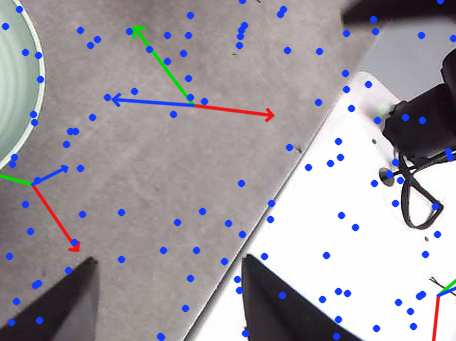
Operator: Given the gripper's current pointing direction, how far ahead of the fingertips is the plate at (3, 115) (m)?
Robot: Roughly 0.193 m ahead of the tips.
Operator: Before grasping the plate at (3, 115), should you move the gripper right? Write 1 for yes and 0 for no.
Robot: 0
